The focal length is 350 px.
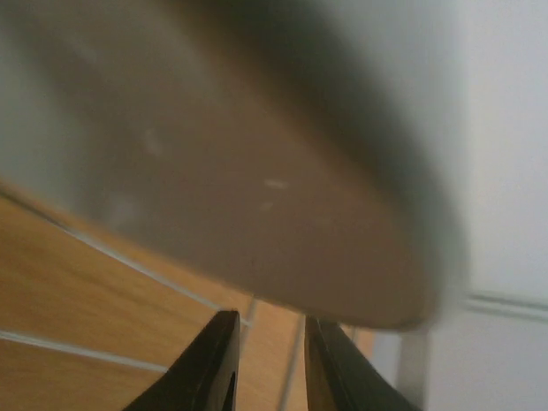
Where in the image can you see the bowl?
[255, 170]

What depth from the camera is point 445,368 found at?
0.532 m

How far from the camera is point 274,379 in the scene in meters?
0.268

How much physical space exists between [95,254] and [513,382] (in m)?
0.586

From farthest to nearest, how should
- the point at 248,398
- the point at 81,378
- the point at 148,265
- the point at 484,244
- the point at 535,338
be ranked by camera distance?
1. the point at 535,338
2. the point at 484,244
3. the point at 248,398
4. the point at 148,265
5. the point at 81,378

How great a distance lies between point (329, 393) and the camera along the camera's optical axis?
0.206 ft

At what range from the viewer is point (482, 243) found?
0.459 metres

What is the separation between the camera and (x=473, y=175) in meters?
0.366

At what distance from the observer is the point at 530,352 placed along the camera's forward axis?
0.501m

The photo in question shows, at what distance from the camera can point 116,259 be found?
0.477ft

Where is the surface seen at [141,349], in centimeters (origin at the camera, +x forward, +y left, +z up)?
(15.8, 6.1, -6.6)

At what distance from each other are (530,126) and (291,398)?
31.1 centimetres

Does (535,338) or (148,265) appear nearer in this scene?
(148,265)

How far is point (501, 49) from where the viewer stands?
25.5 cm

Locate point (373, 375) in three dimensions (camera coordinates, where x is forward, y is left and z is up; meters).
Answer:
(0.058, -0.017, -0.028)

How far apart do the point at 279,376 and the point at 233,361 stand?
21.4 cm

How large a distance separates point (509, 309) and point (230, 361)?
0.602 m

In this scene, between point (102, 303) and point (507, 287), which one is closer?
point (102, 303)
